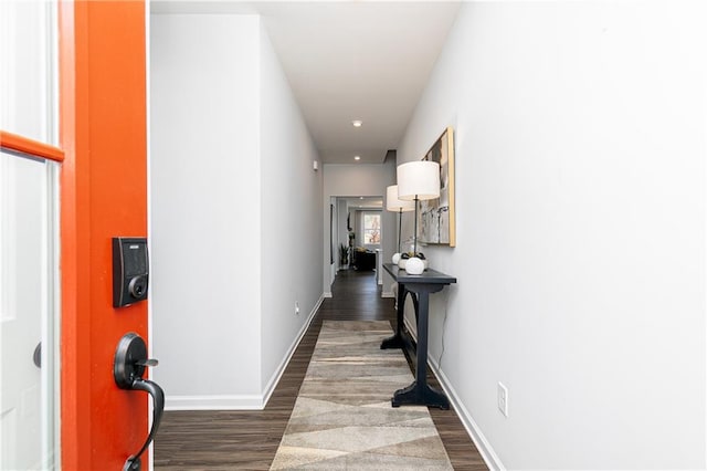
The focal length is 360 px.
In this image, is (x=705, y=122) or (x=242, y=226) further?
(x=242, y=226)

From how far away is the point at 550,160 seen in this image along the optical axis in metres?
1.25

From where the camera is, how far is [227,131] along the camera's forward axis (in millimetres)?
2316

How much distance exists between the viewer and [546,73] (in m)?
1.28

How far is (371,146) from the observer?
5715 millimetres

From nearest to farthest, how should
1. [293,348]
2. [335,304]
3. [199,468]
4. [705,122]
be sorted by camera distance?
[705,122] < [199,468] < [293,348] < [335,304]

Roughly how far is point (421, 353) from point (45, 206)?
2250 mm

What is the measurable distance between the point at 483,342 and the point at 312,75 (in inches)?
104

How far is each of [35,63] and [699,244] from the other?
117cm

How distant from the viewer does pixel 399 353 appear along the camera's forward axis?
346cm

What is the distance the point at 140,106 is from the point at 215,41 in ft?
6.51

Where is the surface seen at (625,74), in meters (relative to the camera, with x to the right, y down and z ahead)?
(0.70, -0.41, 0.92)

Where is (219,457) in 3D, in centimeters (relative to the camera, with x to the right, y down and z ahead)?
(-68, 113, 183)

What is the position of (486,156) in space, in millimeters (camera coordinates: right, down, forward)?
(684, -406, 1847)

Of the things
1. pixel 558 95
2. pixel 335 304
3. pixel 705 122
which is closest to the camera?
pixel 705 122

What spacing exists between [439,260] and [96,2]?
8.73 ft

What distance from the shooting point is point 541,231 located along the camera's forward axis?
1.31 m

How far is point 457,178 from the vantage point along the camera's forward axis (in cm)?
235

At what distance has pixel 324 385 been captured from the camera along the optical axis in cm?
268

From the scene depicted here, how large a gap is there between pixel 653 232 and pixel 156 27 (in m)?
2.81

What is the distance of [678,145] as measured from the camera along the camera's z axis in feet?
2.56
